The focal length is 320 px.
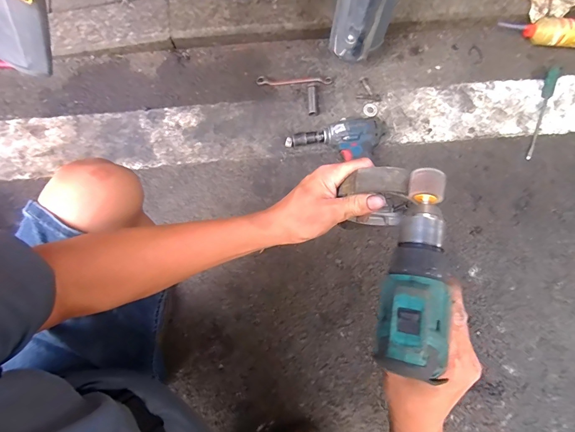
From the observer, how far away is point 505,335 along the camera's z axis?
2.304ft

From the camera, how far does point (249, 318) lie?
0.715 m

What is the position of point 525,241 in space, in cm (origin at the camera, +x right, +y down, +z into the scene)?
(55.2, 5.9, 73.9)

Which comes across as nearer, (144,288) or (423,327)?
(423,327)

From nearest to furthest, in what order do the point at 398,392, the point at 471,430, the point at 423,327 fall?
1. the point at 423,327
2. the point at 398,392
3. the point at 471,430

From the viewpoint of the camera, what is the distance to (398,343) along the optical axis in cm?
24.1

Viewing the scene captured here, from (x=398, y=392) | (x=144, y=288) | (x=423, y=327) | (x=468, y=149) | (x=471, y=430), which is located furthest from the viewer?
(x=468, y=149)

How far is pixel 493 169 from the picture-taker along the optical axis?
78.4 centimetres

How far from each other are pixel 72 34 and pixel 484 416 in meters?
1.301

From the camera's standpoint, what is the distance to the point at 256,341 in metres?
0.700

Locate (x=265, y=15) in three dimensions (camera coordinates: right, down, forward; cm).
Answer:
(-5.4, -49.7, 80.6)

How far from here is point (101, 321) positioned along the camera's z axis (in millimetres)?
393

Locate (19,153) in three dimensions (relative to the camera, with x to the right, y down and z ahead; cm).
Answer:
(-61.8, -14.3, 76.4)

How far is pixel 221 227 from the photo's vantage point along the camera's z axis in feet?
1.126

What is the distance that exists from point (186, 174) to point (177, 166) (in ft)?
0.093

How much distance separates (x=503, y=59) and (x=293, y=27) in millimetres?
549

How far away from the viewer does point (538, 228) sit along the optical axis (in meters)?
0.745

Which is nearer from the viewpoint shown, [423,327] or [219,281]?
[423,327]

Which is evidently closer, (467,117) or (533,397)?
(533,397)

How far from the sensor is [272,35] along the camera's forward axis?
0.820 m

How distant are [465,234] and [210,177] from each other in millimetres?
614

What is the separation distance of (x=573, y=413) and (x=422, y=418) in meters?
0.652

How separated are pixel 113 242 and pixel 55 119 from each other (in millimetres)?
642
